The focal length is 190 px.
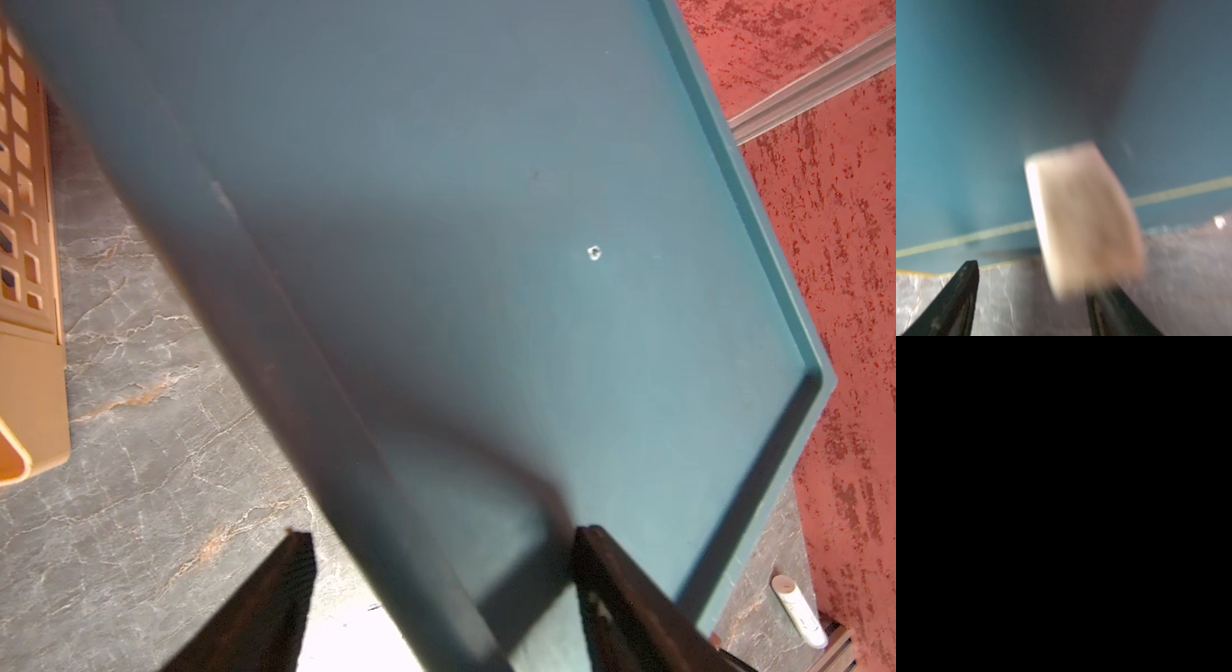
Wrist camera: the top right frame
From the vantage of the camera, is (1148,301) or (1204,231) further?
(1204,231)

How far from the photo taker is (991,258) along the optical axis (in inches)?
4.61

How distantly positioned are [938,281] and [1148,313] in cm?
13.9

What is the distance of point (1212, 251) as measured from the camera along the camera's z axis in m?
0.139

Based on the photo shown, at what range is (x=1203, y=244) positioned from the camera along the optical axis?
14.1 cm

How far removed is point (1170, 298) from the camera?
0.126 meters

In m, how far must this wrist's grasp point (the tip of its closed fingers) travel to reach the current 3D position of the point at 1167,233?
0.099

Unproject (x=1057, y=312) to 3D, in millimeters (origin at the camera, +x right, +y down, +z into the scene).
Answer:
(-6, 83, 120)

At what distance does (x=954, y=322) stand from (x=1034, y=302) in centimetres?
6.4

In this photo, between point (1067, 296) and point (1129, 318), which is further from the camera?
point (1067, 296)

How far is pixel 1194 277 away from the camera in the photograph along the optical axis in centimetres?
13.2

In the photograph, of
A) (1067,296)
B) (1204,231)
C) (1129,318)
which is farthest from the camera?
(1204,231)

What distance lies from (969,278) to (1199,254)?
0.138 meters

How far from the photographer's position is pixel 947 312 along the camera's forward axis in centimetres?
5.8

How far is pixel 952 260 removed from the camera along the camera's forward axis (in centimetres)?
10.6

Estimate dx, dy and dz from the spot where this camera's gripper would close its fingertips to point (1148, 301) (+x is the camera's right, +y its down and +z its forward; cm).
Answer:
(6.6, 2.5, 3.0)

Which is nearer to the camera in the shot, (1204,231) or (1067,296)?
(1067,296)

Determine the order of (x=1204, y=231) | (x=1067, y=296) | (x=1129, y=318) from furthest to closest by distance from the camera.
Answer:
(x=1204, y=231), (x=1067, y=296), (x=1129, y=318)

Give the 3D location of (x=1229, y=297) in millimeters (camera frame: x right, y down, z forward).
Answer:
(90, 68, 128)

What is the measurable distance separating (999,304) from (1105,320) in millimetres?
76

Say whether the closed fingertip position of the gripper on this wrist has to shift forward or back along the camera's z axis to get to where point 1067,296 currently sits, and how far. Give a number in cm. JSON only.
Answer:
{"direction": "forward", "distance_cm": 2.9}

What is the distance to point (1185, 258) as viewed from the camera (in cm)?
13.7

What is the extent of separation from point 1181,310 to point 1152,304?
1.5 centimetres

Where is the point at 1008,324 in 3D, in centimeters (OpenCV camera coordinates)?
(-3.6, 9.2, 11.6)

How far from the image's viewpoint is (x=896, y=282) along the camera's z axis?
0.124 metres
